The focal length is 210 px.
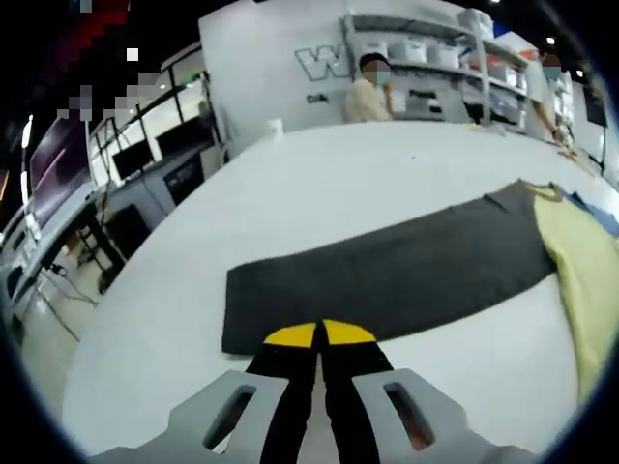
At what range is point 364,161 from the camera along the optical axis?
0.381m

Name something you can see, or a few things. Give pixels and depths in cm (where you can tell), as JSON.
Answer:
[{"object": "long dark grey cloth panel", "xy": [387, 275], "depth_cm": 15.2}, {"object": "white table", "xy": [319, 173], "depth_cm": 36.3}, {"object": "pale yellow cloth", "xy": [580, 271]}]

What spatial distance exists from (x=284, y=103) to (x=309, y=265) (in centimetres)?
261.4

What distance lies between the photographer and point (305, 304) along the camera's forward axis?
146 millimetres

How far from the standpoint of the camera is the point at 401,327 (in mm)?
117

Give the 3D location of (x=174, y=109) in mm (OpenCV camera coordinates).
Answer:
(-2262, -1992, 2307)

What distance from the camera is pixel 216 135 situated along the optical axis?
83.06 inches

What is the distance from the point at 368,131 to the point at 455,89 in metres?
2.682

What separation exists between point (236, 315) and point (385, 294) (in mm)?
116

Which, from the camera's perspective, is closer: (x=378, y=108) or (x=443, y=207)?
(x=443, y=207)

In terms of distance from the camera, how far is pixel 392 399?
0.051 metres

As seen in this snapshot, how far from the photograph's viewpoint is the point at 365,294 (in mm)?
144

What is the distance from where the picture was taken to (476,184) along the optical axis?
0.817 ft

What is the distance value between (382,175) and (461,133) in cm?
58.7

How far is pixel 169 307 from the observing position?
0.528ft

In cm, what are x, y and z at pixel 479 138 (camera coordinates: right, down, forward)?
(59.9, -34.2, 50.9)

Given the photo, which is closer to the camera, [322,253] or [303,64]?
[322,253]
